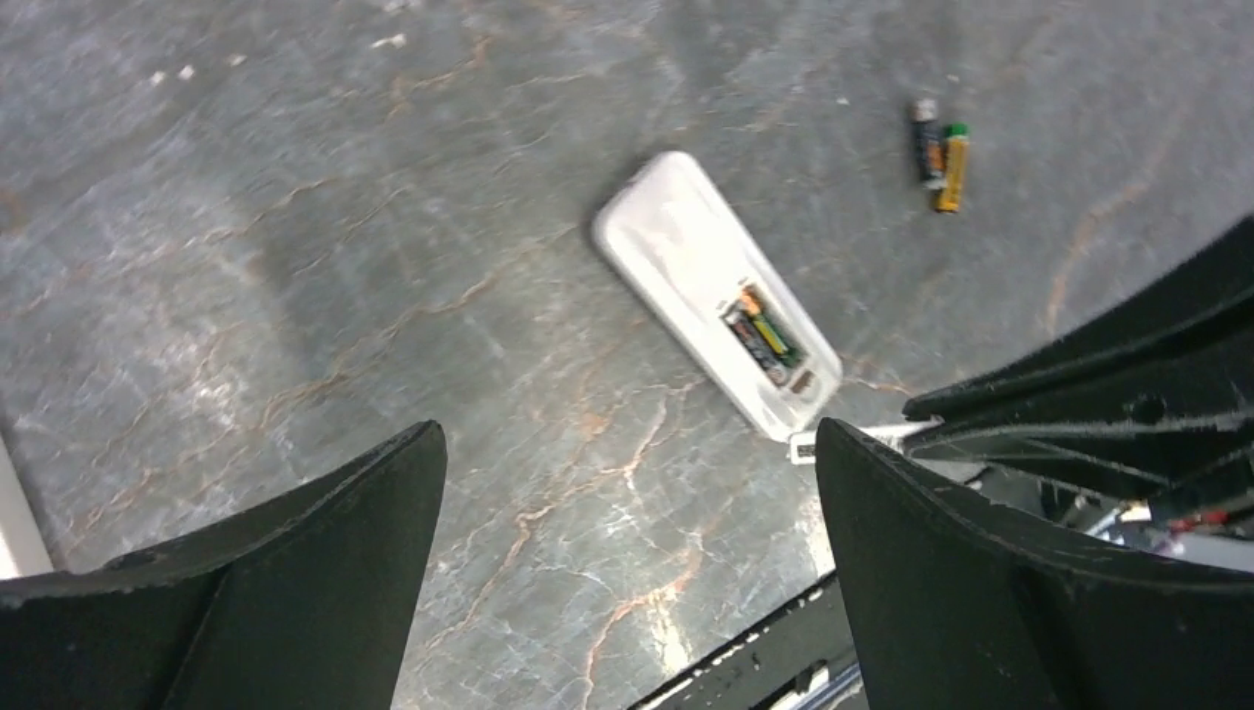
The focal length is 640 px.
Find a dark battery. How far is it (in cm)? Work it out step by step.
Location: (929, 151)
Opposite edges: (923, 99), (933, 190)
Size in the image = sqrt((933 - 923)^2 + (190 - 99)^2) = 92 px
Physical size: about 4.3 cm
Depth = focal length * physical size / size in the image = 640 * 4.3 / 92 = 29.9 cm
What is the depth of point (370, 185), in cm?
20.8
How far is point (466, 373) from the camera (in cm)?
23.2
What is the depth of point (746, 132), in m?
0.265
